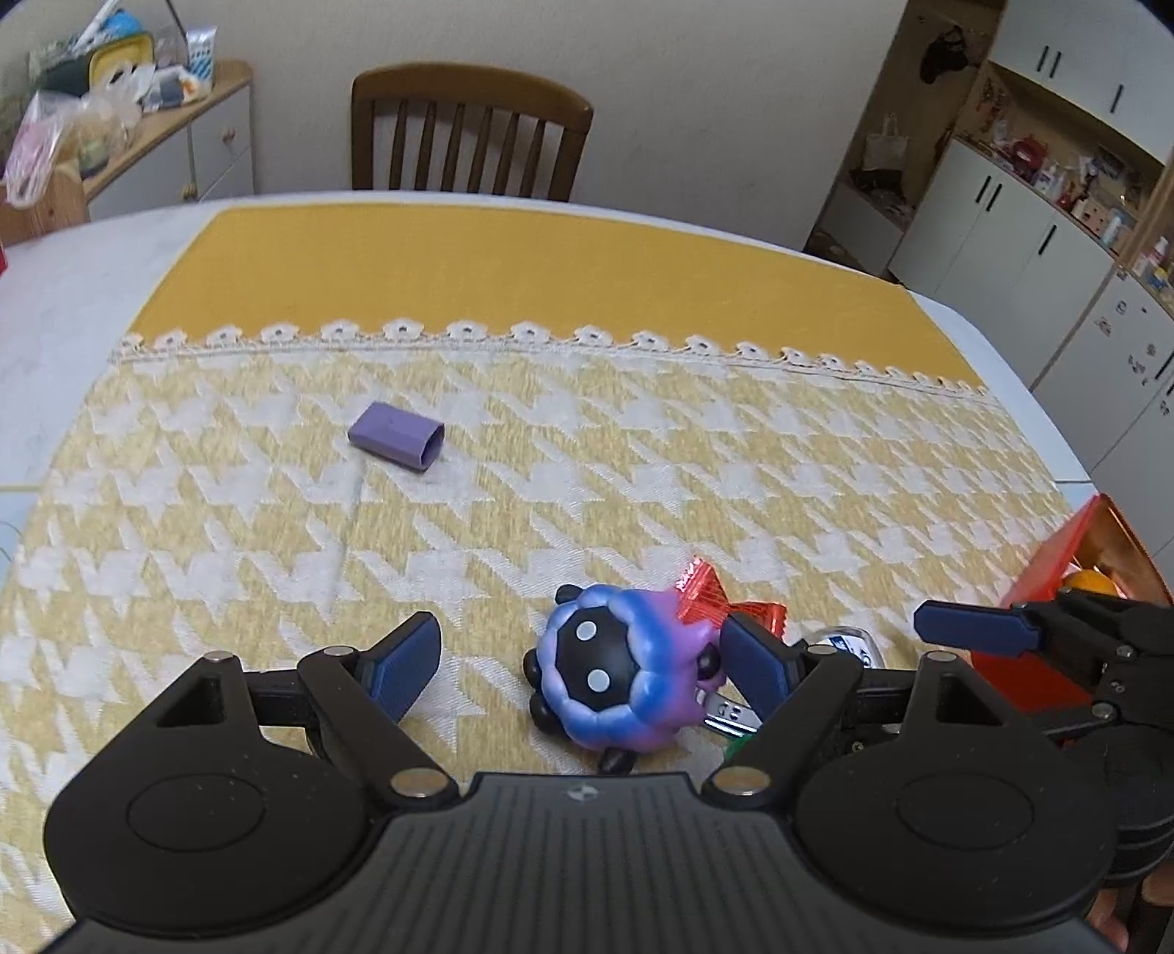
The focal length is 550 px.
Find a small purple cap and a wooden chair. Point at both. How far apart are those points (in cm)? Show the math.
Small purple cap: at (397, 435), depth ≈ 21.5 cm
Wooden chair: at (472, 86), depth ≈ 74.8 cm
Gap in the image plane ≈ 68.3 cm
Depth gap = 74.8 − 21.5 = 53.3 cm
Distance = √(gap in the image plane² + depth gap²) = √(68.3² + 53.3²) = 86.6 cm
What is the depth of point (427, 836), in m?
0.048
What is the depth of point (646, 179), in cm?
103.3
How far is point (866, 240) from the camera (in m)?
2.344
